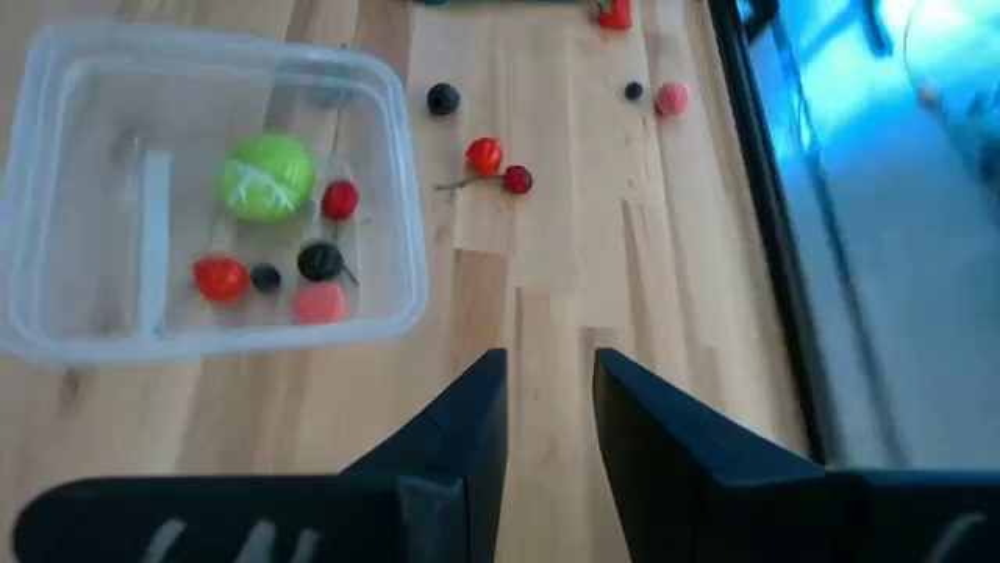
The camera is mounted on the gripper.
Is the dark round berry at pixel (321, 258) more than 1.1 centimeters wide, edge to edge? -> Yes.
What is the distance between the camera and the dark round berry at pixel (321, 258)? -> 28.4 centimeters.
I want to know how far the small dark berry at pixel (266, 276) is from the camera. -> 28.5 centimeters.
